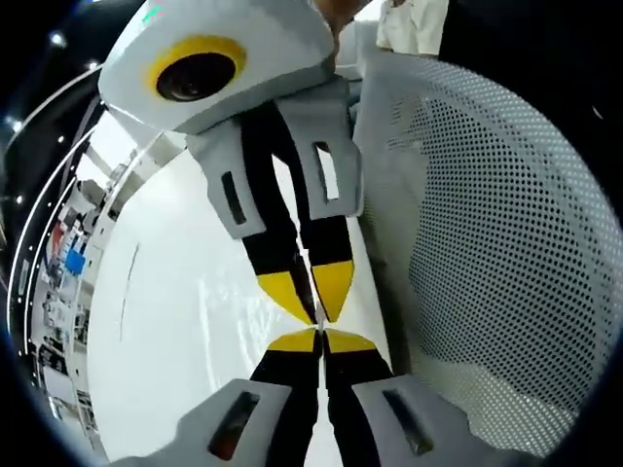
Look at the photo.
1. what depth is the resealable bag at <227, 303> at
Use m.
0.230 m
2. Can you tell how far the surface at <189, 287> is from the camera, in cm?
26.7 cm
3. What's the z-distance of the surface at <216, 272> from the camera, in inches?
10.3 in
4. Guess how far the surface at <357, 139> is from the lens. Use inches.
8.7 in
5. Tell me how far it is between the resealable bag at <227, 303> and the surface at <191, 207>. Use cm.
26.5 cm
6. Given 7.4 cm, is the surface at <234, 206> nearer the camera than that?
No
